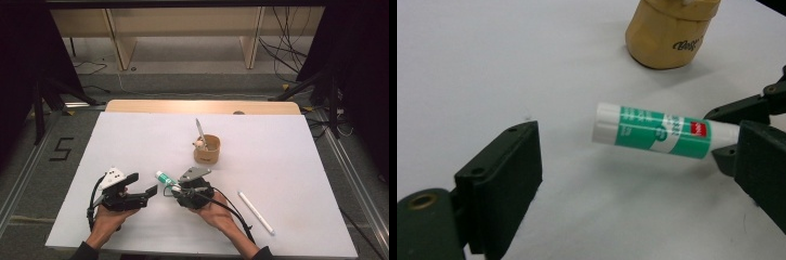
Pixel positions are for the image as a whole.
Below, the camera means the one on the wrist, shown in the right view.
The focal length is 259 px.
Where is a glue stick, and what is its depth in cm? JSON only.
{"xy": [650, 132], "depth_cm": 15.1}
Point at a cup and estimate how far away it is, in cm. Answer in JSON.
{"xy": [672, 28], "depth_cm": 24.7}
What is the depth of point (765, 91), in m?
0.168
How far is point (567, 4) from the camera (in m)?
0.356
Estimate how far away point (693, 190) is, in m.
0.182
